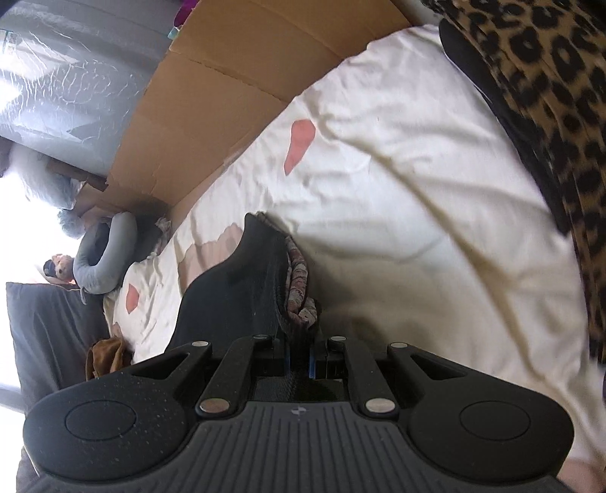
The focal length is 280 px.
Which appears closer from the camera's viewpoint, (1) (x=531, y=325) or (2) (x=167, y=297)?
(1) (x=531, y=325)

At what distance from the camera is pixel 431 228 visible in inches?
6.67

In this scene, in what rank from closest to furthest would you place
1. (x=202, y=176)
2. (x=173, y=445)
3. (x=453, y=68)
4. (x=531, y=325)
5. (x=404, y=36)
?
(x=173, y=445), (x=531, y=325), (x=453, y=68), (x=404, y=36), (x=202, y=176)

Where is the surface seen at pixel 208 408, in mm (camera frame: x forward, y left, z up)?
(54, 20, -33)

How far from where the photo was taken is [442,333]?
149mm

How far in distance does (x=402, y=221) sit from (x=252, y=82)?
30.3 centimetres

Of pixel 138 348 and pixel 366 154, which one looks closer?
pixel 366 154

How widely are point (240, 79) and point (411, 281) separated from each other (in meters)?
0.347

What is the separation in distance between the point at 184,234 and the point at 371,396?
0.530 meters

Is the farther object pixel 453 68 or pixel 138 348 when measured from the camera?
pixel 138 348

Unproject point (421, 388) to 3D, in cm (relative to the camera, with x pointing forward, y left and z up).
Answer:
(6.0, -3.0, -3.2)

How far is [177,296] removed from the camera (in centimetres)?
47.6

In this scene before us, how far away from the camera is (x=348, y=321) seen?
0.682 feet

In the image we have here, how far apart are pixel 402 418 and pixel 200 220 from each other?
489 mm

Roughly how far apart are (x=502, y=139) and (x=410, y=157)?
76mm

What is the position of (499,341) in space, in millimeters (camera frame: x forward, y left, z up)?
(118, -105, -44)

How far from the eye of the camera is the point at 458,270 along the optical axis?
14.9 cm

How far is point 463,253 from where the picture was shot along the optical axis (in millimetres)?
149

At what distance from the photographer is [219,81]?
335mm

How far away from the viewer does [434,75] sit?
18.8cm

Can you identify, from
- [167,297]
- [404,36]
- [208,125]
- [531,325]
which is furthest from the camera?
[167,297]

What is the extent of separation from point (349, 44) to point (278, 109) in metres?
0.159

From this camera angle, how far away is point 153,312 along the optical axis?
0.566 meters
